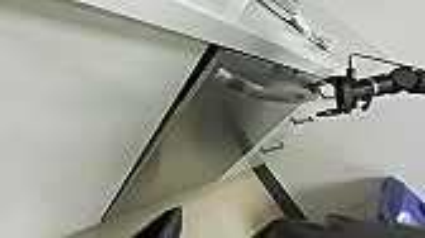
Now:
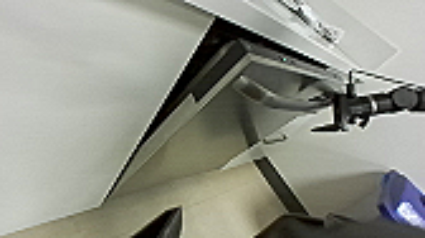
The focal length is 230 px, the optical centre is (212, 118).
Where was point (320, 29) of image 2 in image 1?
[314, 38]
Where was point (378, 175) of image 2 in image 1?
[377, 181]
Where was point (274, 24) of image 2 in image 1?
[263, 43]
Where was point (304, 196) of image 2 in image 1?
[304, 203]
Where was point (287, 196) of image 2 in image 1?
[287, 204]
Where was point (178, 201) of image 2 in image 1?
hidden
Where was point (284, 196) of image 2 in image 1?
[284, 204]
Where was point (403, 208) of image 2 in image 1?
[403, 218]
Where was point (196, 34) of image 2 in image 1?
[187, 55]
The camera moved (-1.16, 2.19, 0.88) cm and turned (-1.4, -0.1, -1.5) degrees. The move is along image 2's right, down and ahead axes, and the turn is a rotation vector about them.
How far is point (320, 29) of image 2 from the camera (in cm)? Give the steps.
Same point in image 1: (314, 38)
Lens distortion: small
Corrected for the turn = (314, 38) rotated by (1.4, 0.1, 1.5) degrees = (318, 34)
Shift in y = 34 - 29 = 5 px, too small to triangulate
Depth ~ 110.2 cm
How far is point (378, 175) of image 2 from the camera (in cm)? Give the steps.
Same point in image 1: (377, 181)
Lens distortion: small
Corrected for the turn = (377, 181) rotated by (1.4, 0.1, 1.5) degrees = (375, 179)
Shift in y = 179 - 175 = 4 px, too small to triangulate
Depth ~ 115.7 cm
